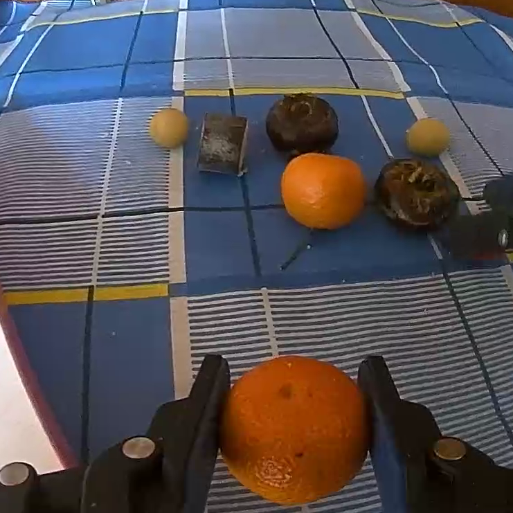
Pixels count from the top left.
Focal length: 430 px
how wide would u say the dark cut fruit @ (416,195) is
~4.5 centimeters
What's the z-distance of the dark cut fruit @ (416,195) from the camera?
~21.1 centimeters
